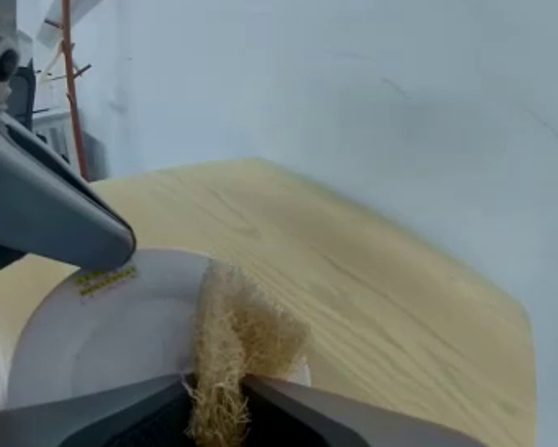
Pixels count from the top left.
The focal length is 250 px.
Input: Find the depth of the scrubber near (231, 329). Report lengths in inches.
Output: 4.1 in or so.
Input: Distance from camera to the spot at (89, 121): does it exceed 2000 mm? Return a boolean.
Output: False
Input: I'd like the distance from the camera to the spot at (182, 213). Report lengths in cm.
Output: Its depth is about 29.2 cm.
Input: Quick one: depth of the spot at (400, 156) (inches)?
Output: Around 14.7 in.
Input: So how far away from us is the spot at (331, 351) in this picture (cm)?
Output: Approximately 17.3 cm.
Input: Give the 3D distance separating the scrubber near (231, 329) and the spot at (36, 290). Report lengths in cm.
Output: The distance is about 18.0 cm.
